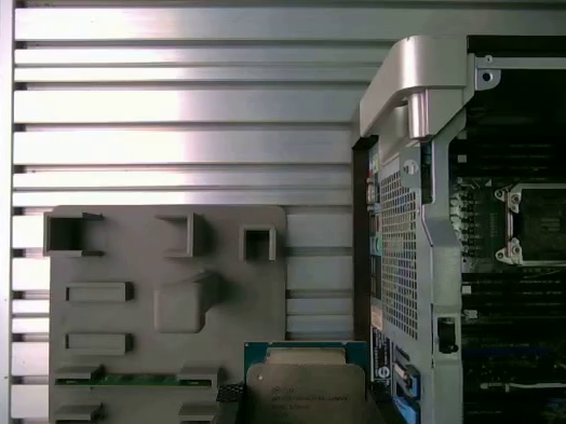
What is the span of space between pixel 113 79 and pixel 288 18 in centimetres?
17.7

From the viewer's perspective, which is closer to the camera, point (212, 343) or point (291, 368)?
point (291, 368)

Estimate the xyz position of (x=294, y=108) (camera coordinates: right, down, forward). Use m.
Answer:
(0.011, -0.098, 0.414)

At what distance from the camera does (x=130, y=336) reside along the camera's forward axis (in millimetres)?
388

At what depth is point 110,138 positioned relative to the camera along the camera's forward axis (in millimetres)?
408

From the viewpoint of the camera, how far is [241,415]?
13.8cm

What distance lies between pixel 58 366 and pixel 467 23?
507mm

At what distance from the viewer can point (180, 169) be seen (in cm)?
40.8

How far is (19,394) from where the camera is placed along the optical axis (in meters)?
0.388

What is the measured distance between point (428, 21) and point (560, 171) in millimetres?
188

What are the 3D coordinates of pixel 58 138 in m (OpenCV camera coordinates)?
(-0.213, -0.070, 0.407)

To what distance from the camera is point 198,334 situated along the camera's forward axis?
0.390 meters

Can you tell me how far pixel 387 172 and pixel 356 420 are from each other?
0.712 ft

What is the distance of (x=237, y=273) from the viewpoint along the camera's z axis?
396 millimetres

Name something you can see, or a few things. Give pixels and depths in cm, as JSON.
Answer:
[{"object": "cpu", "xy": [305, 413], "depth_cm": 14.8}]

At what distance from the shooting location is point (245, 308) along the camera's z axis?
1.290 ft

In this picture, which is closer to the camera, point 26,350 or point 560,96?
point 560,96
